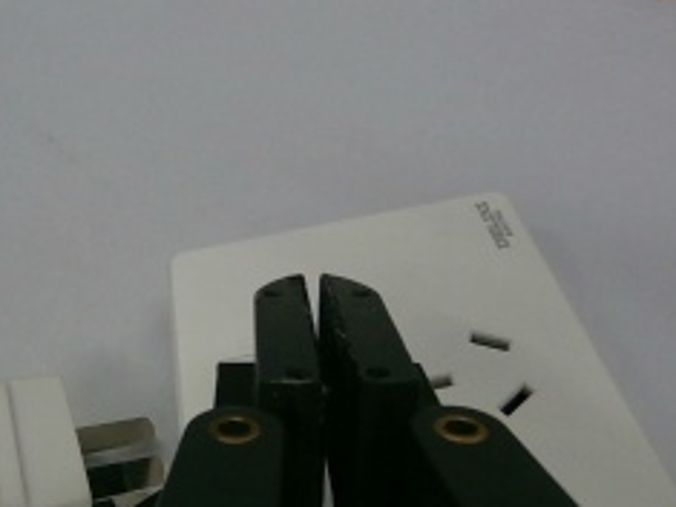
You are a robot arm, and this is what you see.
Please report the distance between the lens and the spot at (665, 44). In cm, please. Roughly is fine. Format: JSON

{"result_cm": 24}

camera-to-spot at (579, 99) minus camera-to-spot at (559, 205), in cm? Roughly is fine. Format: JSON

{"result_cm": 3}

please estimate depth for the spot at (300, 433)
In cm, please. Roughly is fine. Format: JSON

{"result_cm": 7}

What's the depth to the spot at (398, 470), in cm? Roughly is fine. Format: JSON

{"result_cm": 7}

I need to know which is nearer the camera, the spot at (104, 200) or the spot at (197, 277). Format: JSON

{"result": "spot at (197, 277)"}

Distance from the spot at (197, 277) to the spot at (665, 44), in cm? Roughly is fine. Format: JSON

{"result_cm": 19}

